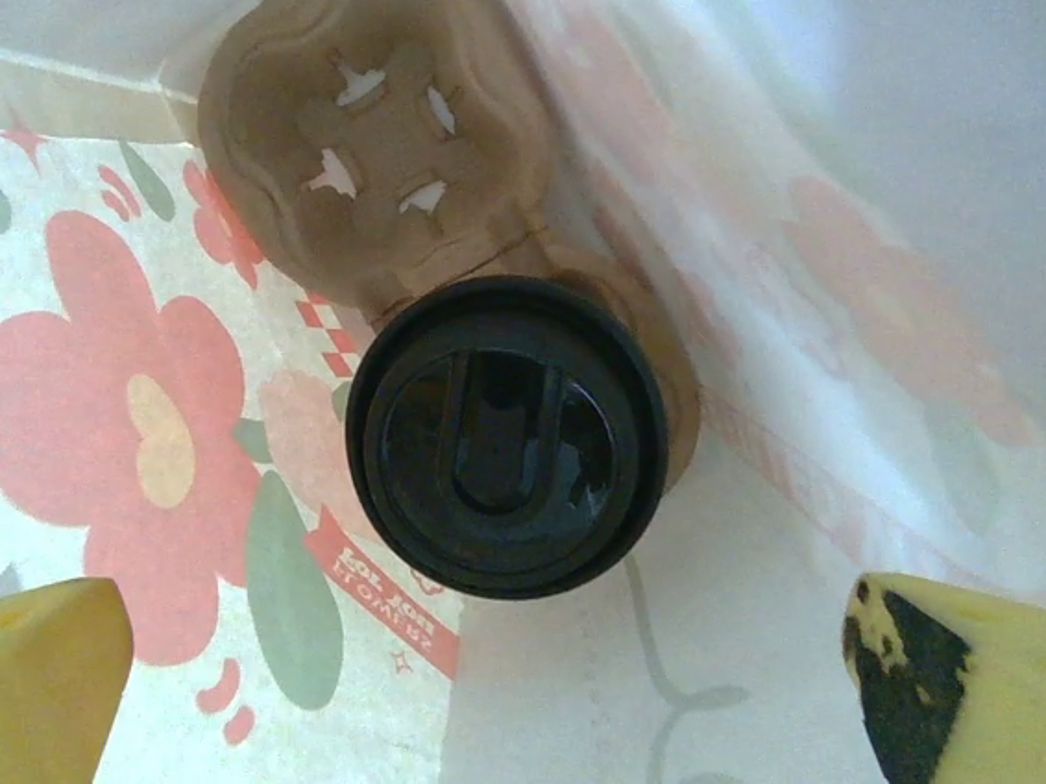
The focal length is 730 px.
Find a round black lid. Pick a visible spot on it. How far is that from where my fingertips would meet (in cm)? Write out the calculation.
Where the fingertips would meet: at (487, 616), depth ≈ 9.3 cm
Round black lid: at (507, 433), depth ≈ 18.5 cm
Forward = object depth - fingertip depth = 18.5 - 9.3 = 9.2 cm
Right of the fingertips ≈ 0.7 cm
Down from the fingertips ≈ -1.2 cm
Straight-line distance = sqrt(forward^2 + right^2 + down^2) = sqrt(9.2^2 + 0.7^2 + (-1.2)^2) = 9.3 cm
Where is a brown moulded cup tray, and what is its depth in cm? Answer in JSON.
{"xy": [374, 119], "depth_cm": 28.4}
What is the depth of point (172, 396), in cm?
16.4
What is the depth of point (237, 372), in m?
0.20
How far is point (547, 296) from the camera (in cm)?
18.9
